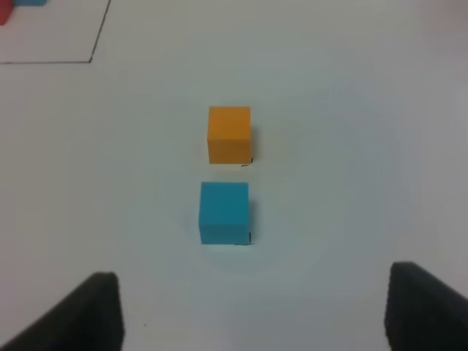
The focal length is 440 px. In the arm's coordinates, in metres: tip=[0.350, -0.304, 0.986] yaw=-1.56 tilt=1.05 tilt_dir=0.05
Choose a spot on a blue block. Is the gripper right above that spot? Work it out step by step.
Blue block: pixel (224, 212)
Going straight down, the gripper lands: below the image
Gap right in the image: about -0.016 m
Gap up in the image: about 0.151 m
Image right, in the arm's axes = (cos(yaw), sin(yaw)) = (cos(-1.56), sin(-1.56)) = (0.011, -1.000)
Image up, in the arm's axes = (-sin(yaw), cos(yaw)) = (1.000, 0.011)
Move = gap right * image right + gap up * image up = -0.016 * (0.011, -1.000) + 0.151 * (1.000, 0.011) = (0.151, 0.018) m
Target = tip + move = (0.350, -0.304) + (0.151, 0.018) = (0.501, -0.286) m
Distance to move = sqrt(0.151^2 + 0.018^2) = 0.152 m
Lined up (within 0.02 m)? 0.152 >= 0.02, so no
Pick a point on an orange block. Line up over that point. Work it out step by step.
Orange block: pixel (230, 134)
Going straight down, the gripper lands: below the image
Gap right in the image: about -0.009 m
Gap up in the image: about 0.234 m
Image right, in the arm's axes = (cos(yaw), sin(yaw)) = (cos(-1.56), sin(-1.56)) = (0.011, -1.000)
Image up, in the arm's axes = (-sin(yaw), cos(yaw)) = (1.000, 0.011)
Move = gap right * image right + gap up * image up = -0.009 * (0.011, -1.000) + 0.234 * (1.000, 0.011) = (0.234, 0.012) m
Target = tip + move = (0.350, -0.304) + (0.234, 0.012) = (0.584, -0.292) m
Distance to move = sqrt(0.234^2 + 0.012^2) = 0.234 m
Lined up before the move (within 0.02 m)? 0.234 >= 0.02, so no
